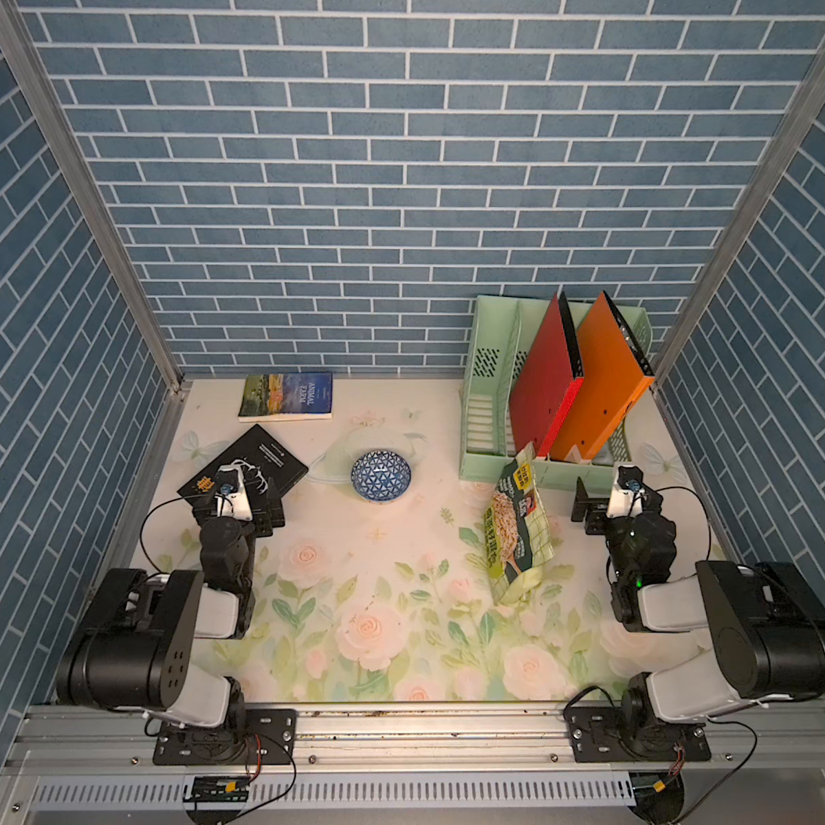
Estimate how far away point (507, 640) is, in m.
0.846
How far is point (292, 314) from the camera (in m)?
1.132
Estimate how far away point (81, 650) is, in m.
0.450
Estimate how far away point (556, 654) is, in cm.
83.2
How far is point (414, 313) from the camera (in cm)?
112.6
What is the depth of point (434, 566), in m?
0.924
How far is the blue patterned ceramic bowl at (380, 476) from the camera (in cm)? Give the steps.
Opposite edges: (380, 449), (380, 503)
Actual size ≈ 10.9 cm
Size in the image = 503 - 449 = 54 px
Focal length ≈ 510 px
Distance = focal length · actual size / size in the image = 510 · 10.9 / 54 = 102.9 cm
